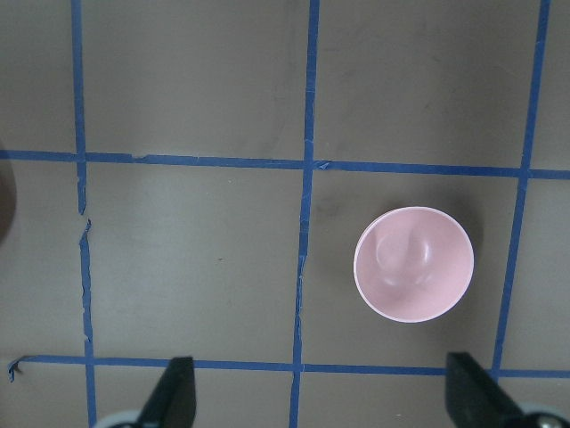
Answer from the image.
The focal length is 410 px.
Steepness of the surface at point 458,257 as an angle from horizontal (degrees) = 64
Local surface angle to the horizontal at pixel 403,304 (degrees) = 70
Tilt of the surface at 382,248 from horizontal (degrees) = 4
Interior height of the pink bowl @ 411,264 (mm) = 51
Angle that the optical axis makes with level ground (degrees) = 80
